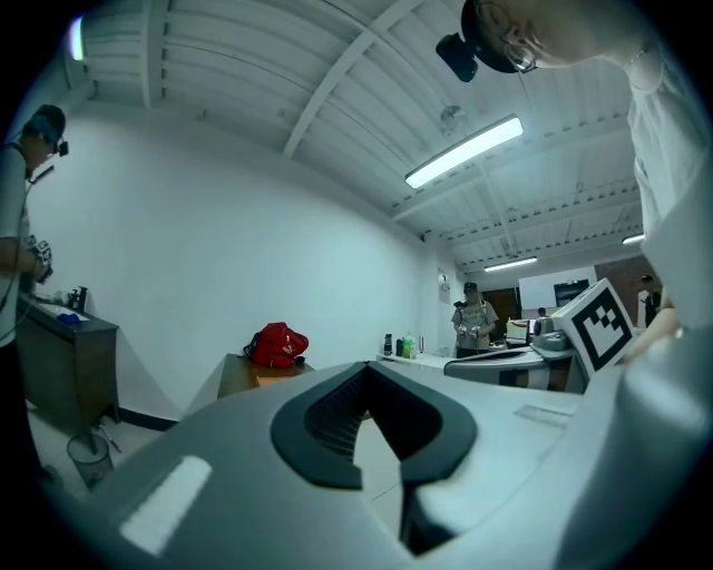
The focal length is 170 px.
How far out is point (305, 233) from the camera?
5.018 ft

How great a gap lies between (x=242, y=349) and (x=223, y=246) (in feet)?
2.59

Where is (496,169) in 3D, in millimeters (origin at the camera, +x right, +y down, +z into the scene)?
(1468, -1222, 1283)

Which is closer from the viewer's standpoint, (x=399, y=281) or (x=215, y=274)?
(x=215, y=274)

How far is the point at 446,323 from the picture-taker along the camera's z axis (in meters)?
2.69

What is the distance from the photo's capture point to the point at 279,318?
4.202ft

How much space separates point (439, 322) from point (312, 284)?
2105 mm

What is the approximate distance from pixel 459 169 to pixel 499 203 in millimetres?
928

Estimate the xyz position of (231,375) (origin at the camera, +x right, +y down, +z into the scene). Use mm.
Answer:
(-642, 464, 666)

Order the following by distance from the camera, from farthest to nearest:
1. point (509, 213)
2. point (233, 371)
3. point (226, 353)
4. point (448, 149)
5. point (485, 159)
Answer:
point (509, 213), point (485, 159), point (448, 149), point (226, 353), point (233, 371)

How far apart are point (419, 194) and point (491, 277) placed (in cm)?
368.1

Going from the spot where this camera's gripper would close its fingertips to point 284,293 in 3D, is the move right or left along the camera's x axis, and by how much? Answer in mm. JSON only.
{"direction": "left", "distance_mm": 627}

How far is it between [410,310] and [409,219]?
59.69 inches

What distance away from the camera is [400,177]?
188.4 centimetres

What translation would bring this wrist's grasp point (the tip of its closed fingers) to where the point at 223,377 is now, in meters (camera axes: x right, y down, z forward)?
(-0.650, 0.395, 0.500)

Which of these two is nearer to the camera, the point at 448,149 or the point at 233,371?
the point at 233,371

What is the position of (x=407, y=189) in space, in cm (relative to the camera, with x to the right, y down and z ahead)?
(66.3, -128.9, 207.5)

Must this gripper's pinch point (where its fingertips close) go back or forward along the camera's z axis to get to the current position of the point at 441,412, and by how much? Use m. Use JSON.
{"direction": "back", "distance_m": 0.058}

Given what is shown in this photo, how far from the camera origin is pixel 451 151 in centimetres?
110.9

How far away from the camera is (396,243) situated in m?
2.41

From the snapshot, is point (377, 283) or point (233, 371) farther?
point (377, 283)

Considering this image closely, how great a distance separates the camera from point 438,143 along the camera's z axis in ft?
4.41

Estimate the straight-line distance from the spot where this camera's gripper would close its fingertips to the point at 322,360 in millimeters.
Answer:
1536

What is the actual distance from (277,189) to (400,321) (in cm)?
211.9

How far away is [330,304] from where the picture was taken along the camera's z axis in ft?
5.24

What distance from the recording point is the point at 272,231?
4.365 ft

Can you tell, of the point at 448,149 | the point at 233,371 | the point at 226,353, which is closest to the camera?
the point at 233,371
